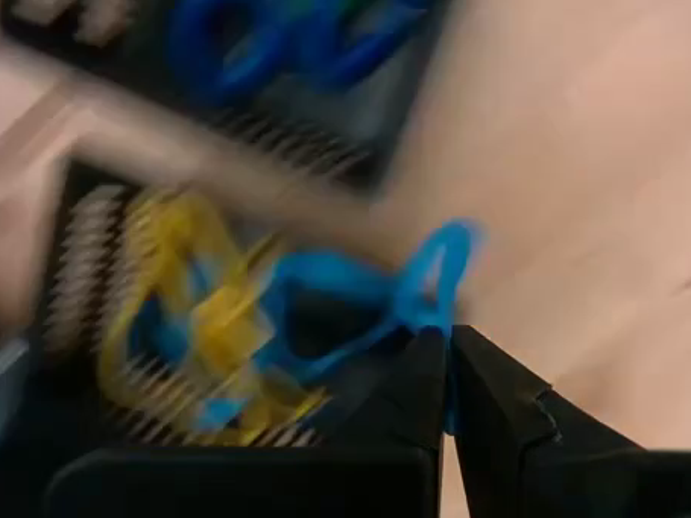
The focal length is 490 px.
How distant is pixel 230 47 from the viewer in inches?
8.21

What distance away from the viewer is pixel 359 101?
20.8cm

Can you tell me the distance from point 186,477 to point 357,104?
0.191 meters

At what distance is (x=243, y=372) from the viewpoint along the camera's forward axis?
8.43 inches

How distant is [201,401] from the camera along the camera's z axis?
0.227m

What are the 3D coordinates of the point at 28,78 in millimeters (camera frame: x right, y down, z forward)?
(-148, -85, 248)

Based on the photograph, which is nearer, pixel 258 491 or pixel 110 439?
pixel 258 491

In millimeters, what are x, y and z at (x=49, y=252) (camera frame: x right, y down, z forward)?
(-112, -2, 198)

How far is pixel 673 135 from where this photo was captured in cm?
18.0

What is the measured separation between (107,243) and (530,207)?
7.05 inches

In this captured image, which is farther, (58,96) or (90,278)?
(58,96)

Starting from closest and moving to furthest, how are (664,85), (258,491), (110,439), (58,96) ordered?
1. (258,491)
2. (664,85)
3. (110,439)
4. (58,96)

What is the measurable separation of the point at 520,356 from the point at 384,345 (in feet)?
0.206

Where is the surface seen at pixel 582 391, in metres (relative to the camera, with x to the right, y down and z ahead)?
(0.103, 0.058, 0.204)

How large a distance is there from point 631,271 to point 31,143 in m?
0.282

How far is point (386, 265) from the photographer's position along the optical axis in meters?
0.217

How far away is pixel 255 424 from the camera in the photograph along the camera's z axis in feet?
0.705

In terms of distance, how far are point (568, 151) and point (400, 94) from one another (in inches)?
2.87

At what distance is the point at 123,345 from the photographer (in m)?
0.242

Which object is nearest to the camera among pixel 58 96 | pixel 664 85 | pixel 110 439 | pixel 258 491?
pixel 258 491

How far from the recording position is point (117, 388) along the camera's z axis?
0.234 metres

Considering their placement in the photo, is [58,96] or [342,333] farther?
[58,96]

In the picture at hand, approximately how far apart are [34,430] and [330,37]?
224mm
